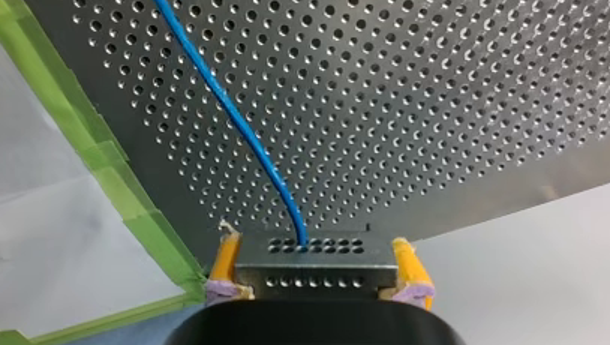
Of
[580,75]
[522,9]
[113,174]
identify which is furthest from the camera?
[113,174]

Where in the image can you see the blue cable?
(222, 98)

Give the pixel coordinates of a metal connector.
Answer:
[313, 255]

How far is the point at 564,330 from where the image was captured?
2.048ft

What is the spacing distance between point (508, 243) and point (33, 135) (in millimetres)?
518

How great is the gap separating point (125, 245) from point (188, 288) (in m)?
0.097

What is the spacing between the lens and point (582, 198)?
1.610 feet

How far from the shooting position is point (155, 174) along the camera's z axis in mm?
456

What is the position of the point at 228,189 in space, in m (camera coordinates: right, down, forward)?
(-0.079, 0.018, 0.468)

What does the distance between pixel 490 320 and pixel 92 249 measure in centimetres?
51.6

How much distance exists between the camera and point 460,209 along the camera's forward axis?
1.621 ft

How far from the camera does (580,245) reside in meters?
0.531

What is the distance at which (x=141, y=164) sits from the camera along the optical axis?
449 mm

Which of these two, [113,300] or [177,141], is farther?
[113,300]

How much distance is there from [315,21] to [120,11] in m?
0.156

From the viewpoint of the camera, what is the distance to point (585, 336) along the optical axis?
2.074ft

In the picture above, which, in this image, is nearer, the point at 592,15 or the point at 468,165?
the point at 592,15

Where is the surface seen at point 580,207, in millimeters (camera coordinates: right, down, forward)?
(306, 39, 498)

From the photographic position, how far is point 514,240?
523 millimetres
